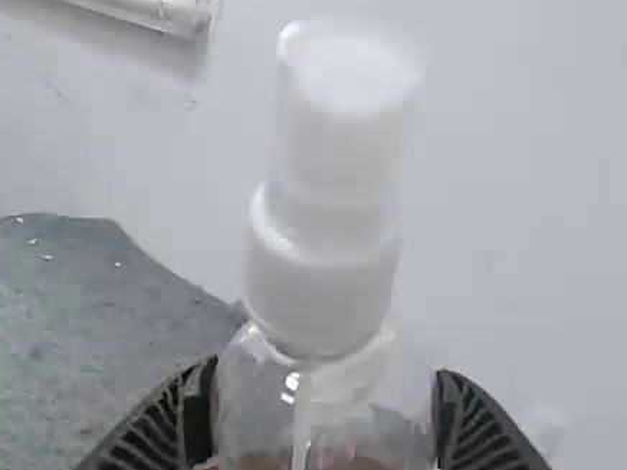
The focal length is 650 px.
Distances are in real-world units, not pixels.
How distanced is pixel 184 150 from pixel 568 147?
0.474m

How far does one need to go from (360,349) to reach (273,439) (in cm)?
2.2

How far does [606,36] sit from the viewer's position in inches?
19.03

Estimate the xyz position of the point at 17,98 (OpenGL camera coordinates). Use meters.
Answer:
(-0.464, 0.215, -1.056)

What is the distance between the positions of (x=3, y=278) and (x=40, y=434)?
264 millimetres

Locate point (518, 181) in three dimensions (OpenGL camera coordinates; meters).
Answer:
(0.170, 0.044, -0.530)

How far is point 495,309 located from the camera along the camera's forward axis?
550 mm

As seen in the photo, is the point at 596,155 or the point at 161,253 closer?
the point at 596,155

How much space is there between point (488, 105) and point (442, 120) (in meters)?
0.044

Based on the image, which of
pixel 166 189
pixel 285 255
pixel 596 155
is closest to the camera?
pixel 285 255

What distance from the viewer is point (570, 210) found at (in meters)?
0.503

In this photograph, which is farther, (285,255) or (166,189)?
(166,189)

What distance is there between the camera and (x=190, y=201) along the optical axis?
2.651 ft

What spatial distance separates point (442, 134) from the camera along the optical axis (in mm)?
574

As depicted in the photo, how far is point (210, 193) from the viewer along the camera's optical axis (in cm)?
78.3

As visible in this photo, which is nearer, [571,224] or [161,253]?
[571,224]

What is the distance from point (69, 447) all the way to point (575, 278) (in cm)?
39.2

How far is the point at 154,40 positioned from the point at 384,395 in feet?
2.660

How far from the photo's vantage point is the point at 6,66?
1.070m

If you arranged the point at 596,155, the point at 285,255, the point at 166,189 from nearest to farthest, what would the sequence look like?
the point at 285,255 → the point at 596,155 → the point at 166,189

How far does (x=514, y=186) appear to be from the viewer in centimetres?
53.2

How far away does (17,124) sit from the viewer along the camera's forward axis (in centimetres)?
106.1

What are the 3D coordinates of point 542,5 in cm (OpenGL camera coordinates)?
(18.3, 18.4, -51.7)
